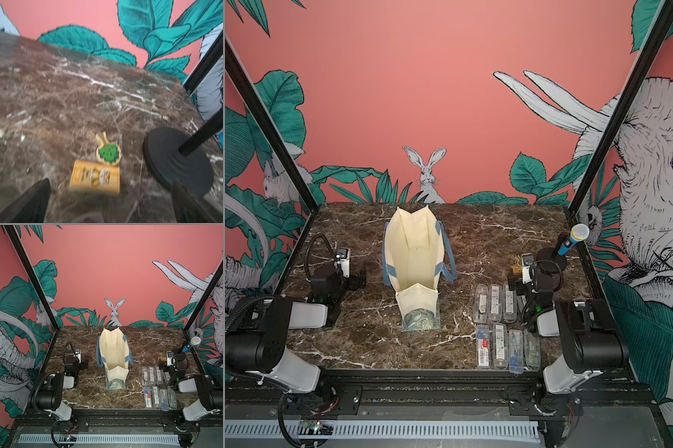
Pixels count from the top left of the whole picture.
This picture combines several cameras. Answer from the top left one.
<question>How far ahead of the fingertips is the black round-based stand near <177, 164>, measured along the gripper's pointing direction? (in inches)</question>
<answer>3.3</answer>
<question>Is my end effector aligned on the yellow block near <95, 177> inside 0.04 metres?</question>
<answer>nope</answer>
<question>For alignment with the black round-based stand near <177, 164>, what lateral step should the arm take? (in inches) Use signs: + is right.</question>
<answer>+4.2</answer>
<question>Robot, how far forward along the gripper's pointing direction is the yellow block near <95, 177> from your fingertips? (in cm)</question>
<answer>4.4</answer>
